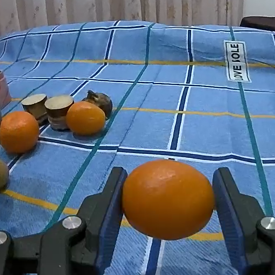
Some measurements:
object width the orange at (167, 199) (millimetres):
37
